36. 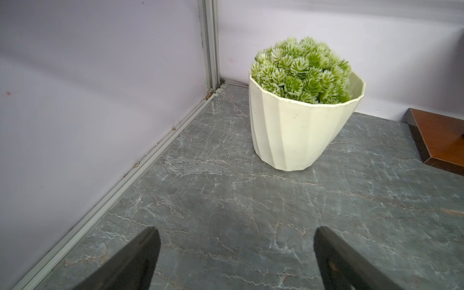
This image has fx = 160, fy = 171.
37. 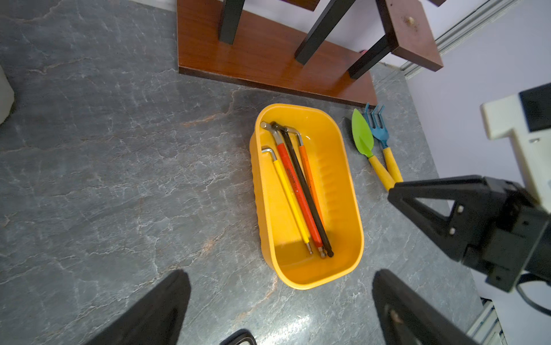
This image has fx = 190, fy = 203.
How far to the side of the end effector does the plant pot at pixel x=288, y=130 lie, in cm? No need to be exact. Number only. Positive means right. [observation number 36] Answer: 6
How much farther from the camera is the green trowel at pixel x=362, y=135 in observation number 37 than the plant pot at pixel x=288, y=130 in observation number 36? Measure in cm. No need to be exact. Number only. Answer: 27
